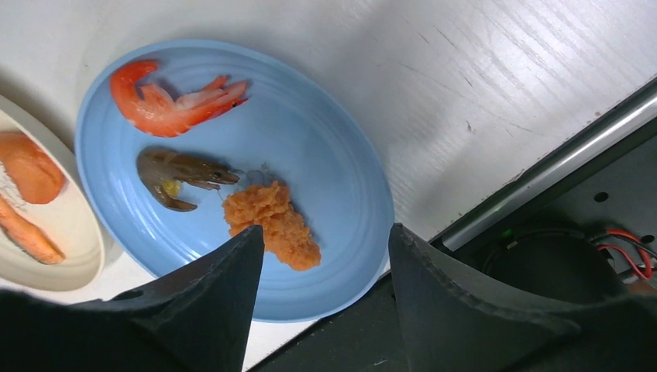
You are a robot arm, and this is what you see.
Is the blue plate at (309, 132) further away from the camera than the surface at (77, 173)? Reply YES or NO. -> NO
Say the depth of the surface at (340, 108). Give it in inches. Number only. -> 6.5
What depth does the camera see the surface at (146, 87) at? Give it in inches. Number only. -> 7.0
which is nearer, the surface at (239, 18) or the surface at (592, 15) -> surface at (592, 15)
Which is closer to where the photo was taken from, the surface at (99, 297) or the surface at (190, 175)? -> surface at (190, 175)
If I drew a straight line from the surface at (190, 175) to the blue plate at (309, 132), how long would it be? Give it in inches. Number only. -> 3.3
